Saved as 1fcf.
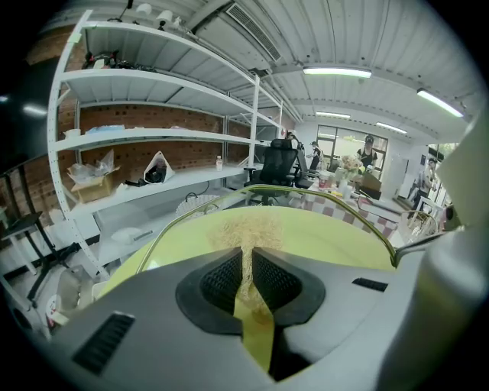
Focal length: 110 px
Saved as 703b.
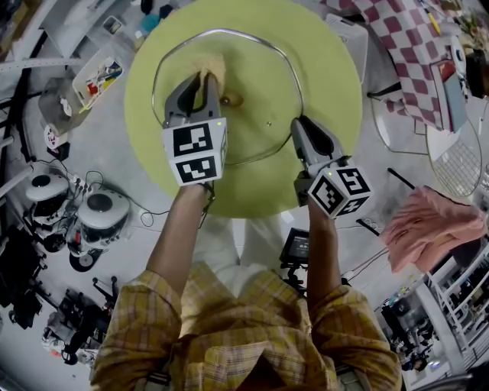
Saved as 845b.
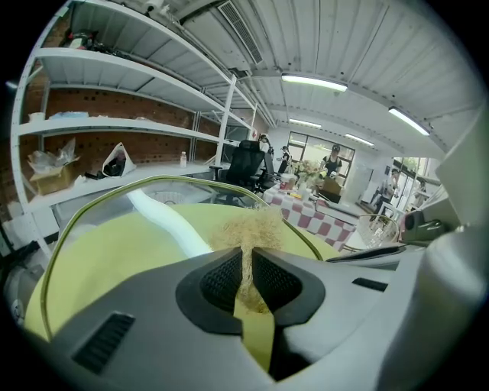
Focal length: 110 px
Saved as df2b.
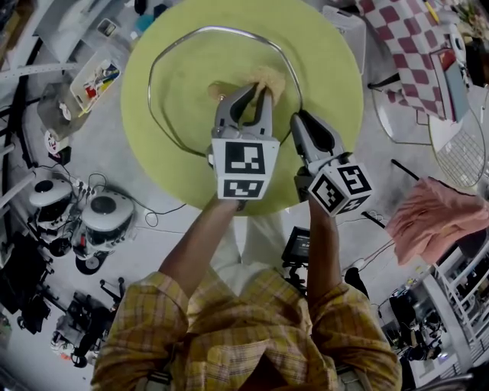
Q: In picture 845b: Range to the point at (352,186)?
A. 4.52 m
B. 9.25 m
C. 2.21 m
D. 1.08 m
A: A.
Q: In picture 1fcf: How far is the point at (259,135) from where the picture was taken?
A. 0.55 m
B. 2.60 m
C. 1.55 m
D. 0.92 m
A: B.
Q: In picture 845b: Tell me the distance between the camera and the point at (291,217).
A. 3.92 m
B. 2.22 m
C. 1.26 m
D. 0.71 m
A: D.
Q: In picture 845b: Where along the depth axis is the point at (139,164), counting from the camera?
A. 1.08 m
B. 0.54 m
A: A.
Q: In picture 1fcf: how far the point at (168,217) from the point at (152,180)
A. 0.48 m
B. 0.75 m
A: A.
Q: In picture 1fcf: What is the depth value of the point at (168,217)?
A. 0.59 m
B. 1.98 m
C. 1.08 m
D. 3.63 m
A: C.
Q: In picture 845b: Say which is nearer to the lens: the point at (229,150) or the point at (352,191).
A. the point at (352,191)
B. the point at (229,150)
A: B.
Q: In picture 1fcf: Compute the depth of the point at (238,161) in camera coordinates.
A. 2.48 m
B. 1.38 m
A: A.
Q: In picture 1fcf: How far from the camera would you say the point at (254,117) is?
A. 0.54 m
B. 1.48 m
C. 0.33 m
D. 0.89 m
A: B.
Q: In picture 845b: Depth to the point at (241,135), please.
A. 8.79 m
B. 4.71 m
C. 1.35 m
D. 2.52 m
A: D.
